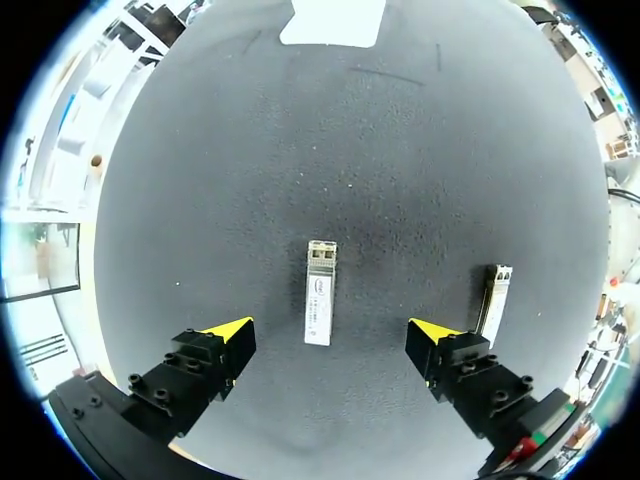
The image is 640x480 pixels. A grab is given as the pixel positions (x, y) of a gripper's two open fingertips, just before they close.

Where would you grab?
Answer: [[288, 293], [354, 297]]

